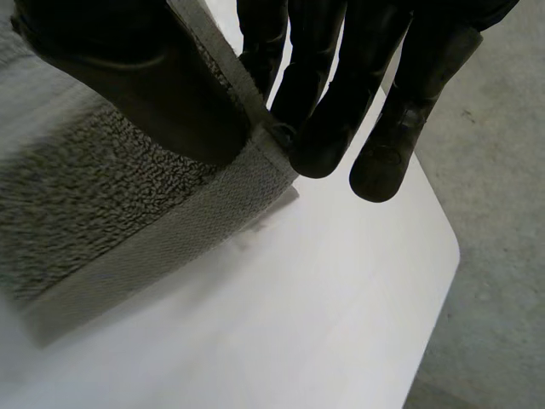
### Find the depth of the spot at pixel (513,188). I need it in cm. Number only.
56.6

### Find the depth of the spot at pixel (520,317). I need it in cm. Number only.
62.6

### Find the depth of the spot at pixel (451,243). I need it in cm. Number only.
61.7

